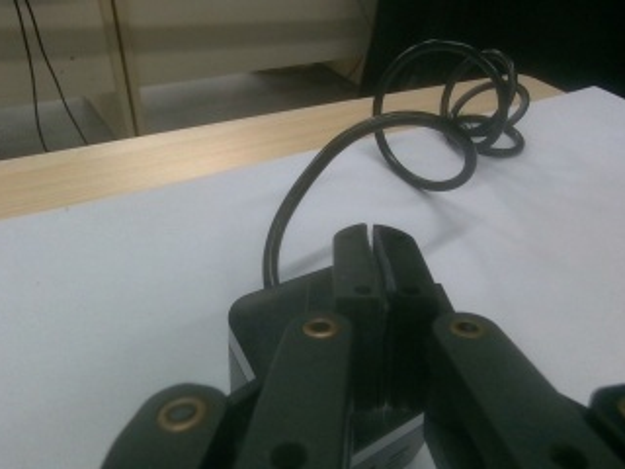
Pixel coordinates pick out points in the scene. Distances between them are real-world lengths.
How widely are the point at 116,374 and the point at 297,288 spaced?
9.4 cm

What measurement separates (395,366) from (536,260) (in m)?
0.209

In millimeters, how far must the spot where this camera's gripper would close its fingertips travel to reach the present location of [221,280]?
119

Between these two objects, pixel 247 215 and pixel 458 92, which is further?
pixel 458 92

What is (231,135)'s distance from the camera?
359 mm

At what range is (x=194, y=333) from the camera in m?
0.191

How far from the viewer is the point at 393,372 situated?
0.083 metres

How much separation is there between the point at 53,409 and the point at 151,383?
0.113ft

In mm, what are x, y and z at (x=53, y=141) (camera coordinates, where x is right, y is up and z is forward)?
(-863, 310, 1431)

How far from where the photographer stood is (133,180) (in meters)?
0.300

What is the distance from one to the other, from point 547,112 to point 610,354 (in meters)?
0.310

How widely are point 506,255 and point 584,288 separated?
0.047 metres

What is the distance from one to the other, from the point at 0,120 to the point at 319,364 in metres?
1.884

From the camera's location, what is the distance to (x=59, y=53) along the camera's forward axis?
1.126m

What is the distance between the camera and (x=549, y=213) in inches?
11.59

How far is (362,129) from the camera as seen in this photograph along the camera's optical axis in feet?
0.650

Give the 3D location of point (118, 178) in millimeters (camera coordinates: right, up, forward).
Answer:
(-136, 39, 299)

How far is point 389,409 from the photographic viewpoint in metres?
0.089

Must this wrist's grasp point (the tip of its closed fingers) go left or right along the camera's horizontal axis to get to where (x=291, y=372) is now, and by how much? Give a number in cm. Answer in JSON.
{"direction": "left", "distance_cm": 1.8}

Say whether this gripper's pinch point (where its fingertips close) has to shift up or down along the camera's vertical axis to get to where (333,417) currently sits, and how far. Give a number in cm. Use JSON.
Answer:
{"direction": "down", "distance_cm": 1.8}

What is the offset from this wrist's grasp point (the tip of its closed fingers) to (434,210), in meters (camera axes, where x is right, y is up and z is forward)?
(0.067, 0.023, 0.168)

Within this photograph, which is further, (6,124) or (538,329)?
(6,124)

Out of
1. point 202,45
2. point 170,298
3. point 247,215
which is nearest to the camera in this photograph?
point 170,298

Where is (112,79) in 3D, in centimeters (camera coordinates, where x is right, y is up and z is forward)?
(-58.1, 45.2, 124.1)

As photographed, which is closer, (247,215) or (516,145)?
(247,215)

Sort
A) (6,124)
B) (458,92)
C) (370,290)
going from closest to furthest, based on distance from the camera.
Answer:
(370,290) < (458,92) < (6,124)

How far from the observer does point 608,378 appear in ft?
0.643
